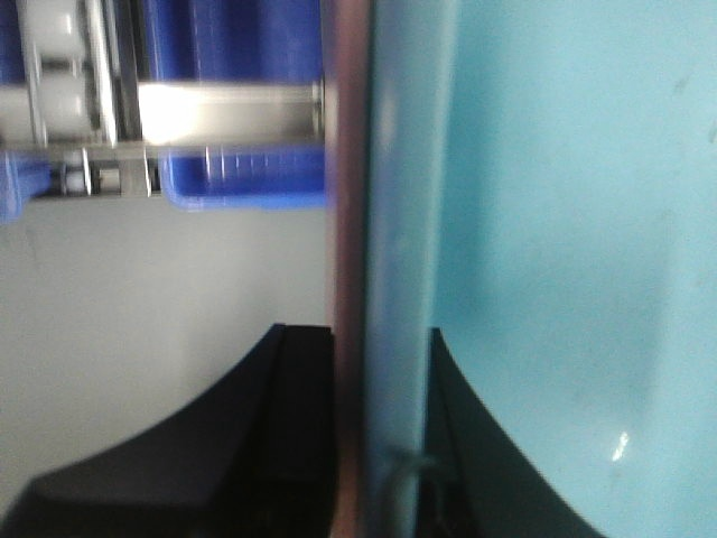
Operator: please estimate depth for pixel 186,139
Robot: 0.305 m.
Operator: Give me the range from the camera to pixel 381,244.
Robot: 0.084 m.
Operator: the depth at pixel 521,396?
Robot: 0.172 m.
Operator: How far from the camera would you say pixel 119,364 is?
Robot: 1.012 m.
